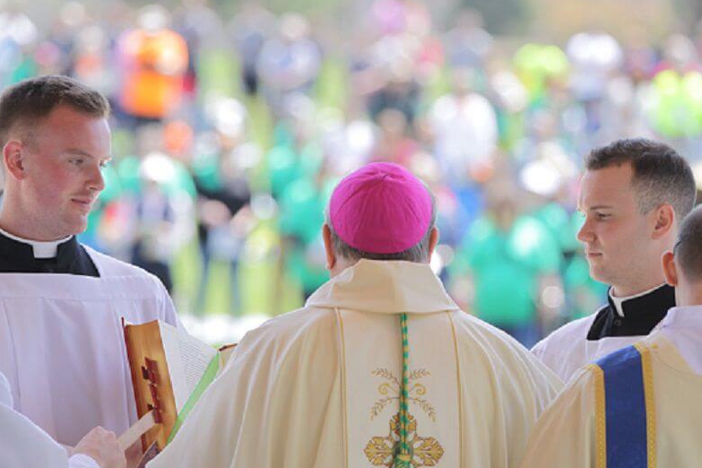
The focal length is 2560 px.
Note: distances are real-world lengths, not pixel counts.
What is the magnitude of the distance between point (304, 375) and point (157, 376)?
45.5 inches

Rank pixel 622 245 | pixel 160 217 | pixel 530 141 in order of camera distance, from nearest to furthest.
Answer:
pixel 622 245
pixel 160 217
pixel 530 141

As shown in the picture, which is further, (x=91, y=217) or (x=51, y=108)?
(x=91, y=217)

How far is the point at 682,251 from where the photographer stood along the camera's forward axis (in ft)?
21.1

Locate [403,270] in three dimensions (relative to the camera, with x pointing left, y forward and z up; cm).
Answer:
(-14, 683, -10)

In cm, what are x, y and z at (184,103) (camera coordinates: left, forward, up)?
(196, 3005, 153)

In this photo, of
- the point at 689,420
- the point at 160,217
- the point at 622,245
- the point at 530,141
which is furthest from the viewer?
the point at 530,141

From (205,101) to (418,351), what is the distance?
24031 mm

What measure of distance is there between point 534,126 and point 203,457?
23170mm

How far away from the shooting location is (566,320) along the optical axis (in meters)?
24.2

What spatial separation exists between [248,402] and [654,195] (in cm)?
207

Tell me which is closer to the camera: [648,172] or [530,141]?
[648,172]

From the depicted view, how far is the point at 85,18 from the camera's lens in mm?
32032

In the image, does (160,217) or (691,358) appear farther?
(160,217)

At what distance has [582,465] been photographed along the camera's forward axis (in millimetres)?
6336

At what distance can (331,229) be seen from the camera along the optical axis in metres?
7.05

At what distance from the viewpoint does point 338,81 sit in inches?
1390

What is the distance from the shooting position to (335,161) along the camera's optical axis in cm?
2714

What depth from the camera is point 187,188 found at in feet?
84.5

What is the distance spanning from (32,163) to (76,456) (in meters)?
1.72

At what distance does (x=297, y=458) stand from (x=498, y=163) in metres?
21.1

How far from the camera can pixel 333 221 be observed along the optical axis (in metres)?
7.00

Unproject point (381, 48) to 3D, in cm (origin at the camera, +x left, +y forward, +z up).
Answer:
(-41, 3406, 247)
